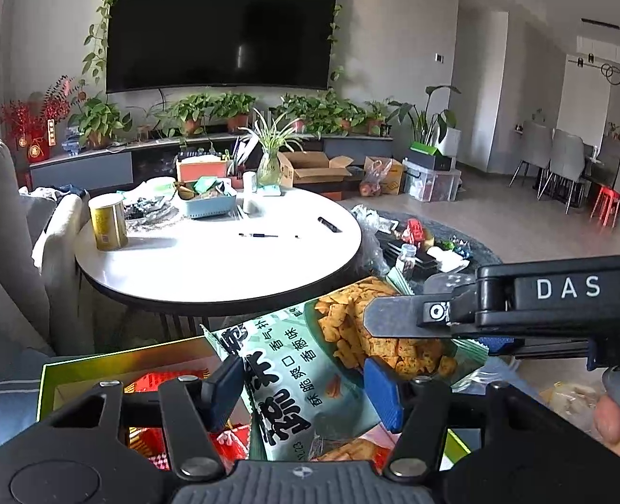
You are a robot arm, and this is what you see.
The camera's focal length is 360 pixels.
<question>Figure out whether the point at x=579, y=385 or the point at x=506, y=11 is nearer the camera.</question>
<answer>The nearer one is the point at x=579, y=385.</answer>
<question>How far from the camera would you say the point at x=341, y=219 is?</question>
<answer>The camera is 101 cm from the point at x=341, y=219.</answer>
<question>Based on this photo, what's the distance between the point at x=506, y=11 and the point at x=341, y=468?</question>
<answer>Estimated: 486 cm.</answer>
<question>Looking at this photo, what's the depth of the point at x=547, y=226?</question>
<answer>Depth: 276 cm.</answer>
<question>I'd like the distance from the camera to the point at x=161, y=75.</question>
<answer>I'd estimate 197 cm.</answer>
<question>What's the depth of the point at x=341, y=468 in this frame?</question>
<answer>I'd estimate 6 cm.</answer>
